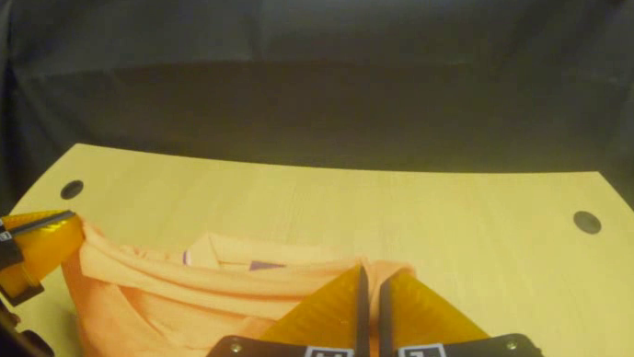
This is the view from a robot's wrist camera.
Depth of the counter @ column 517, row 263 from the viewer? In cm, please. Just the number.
27.8
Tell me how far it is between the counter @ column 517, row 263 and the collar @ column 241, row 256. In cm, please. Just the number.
31.9
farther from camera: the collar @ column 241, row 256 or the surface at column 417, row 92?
surface at column 417, row 92
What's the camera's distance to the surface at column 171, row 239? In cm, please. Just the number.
33.4
